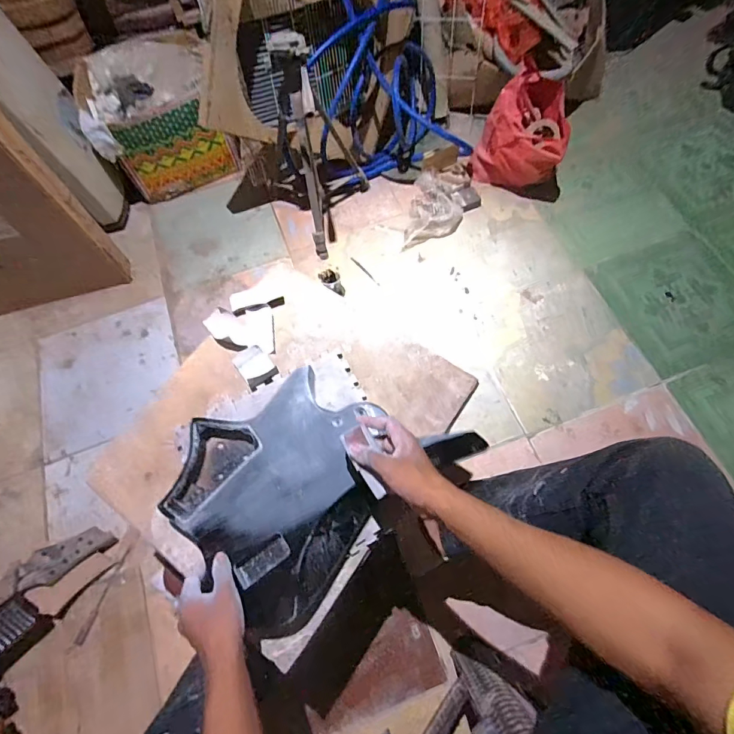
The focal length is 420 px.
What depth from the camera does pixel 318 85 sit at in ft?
3.91

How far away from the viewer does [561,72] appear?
1258 mm

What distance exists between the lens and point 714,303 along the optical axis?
3.852 feet

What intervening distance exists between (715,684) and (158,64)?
5.598 feet

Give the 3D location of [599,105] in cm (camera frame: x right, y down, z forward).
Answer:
(77.2, -86.7, 140.2)

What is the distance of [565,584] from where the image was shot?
0.38m

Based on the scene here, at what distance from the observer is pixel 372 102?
1302 mm

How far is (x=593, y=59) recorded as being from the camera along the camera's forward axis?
55.58 inches

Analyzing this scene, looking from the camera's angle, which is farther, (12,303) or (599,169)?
(599,169)

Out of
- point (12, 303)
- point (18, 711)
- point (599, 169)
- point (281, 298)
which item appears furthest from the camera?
point (599, 169)

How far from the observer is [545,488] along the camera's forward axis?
58.1 centimetres

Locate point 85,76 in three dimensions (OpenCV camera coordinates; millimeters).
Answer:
(-830, -858, 1247)

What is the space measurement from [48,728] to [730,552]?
1239mm

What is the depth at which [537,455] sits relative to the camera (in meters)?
1.04

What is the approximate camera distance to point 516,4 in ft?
4.33

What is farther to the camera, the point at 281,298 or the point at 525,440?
the point at 525,440

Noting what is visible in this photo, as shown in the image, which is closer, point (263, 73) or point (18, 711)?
point (18, 711)

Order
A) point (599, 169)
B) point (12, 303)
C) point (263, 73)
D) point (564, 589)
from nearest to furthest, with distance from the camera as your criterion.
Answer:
point (564, 589) → point (263, 73) → point (12, 303) → point (599, 169)

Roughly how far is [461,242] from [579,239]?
1.166 feet

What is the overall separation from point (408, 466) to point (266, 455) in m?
0.23

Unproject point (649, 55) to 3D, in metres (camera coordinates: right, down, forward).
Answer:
(0.887, -0.978, 1.328)

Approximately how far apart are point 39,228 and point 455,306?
44.00 inches

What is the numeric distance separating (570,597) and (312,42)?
134.0 centimetres
